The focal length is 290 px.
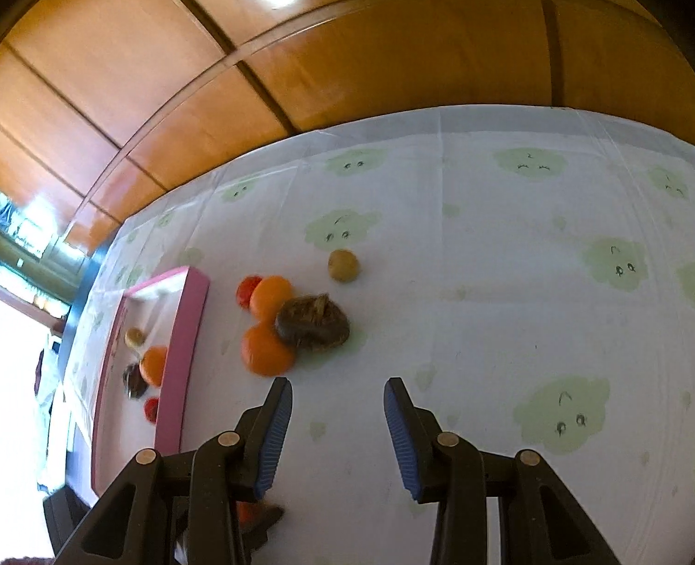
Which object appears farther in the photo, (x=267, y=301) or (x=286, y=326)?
(x=267, y=301)

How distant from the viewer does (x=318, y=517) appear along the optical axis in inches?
5.36

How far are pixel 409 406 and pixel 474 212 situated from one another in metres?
0.17

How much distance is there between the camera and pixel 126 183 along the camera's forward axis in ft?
1.74

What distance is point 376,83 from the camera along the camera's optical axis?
296 millimetres

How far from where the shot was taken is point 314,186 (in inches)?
11.50

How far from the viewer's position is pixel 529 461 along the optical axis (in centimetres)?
6.0

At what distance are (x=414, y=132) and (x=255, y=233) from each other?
0.20 meters

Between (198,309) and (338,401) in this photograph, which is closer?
(338,401)

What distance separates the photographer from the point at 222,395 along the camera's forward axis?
0.21 meters

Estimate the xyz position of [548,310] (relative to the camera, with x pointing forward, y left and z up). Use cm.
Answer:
(14.8, -12.8, -1.5)

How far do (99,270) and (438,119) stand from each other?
89.8 cm

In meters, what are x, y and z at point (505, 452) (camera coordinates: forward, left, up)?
(0.120, -0.091, -0.092)

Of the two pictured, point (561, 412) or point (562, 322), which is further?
point (562, 322)

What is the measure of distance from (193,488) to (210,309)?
9.58 inches

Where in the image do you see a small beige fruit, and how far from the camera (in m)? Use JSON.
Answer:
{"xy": [343, 265], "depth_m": 0.207}

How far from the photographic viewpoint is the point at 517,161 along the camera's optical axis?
209 millimetres

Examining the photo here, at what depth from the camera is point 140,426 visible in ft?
0.75
